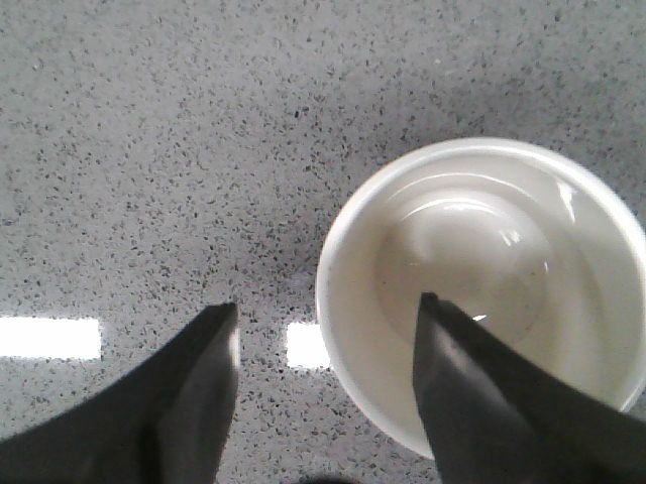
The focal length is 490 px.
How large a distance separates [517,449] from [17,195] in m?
0.287

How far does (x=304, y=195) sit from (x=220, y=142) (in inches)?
2.07

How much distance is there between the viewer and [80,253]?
0.267 m

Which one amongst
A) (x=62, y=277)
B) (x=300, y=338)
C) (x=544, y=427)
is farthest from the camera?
(x=62, y=277)

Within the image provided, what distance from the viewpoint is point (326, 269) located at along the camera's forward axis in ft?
0.503

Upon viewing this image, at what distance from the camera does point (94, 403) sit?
75mm

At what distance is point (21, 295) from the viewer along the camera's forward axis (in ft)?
0.893

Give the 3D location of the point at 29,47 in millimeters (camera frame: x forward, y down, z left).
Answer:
(281, -97, 165)

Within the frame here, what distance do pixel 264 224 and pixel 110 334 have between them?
0.331 feet

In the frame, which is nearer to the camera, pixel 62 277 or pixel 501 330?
pixel 501 330

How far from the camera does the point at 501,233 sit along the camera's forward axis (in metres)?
0.220

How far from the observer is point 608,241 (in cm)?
14.9

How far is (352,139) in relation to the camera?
0.242m

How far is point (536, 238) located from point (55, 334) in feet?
0.807

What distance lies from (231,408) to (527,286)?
0.494 ft

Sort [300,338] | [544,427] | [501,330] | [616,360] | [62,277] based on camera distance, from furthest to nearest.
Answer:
[62,277] → [300,338] → [501,330] → [616,360] → [544,427]

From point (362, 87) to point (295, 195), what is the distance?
0.062 metres

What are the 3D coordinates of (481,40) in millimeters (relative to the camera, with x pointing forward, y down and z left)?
(233, -84, -74)

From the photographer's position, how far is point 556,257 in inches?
7.90

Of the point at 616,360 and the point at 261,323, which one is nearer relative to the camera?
the point at 616,360

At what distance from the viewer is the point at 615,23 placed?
0.223 metres

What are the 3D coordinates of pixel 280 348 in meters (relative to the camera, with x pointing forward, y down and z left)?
(0.243, 0.063, 0.021)

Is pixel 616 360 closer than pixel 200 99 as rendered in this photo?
Yes
